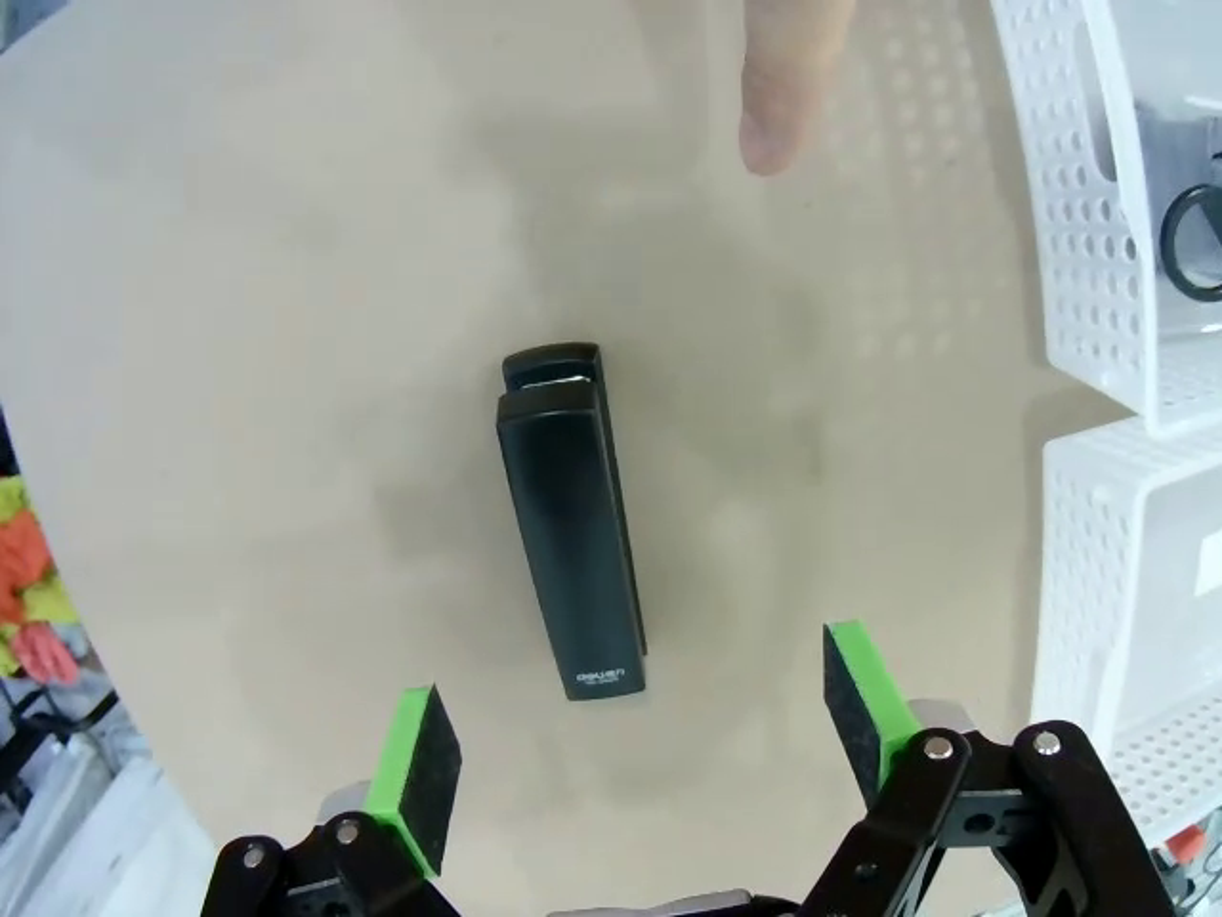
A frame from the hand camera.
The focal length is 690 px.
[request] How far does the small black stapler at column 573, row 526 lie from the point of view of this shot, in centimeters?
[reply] Looks like 19.3 centimeters.
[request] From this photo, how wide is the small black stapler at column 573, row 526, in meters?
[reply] Looks like 0.030 meters.
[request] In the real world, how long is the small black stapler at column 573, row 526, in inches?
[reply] I make the small black stapler at column 573, row 526 about 4.7 inches.
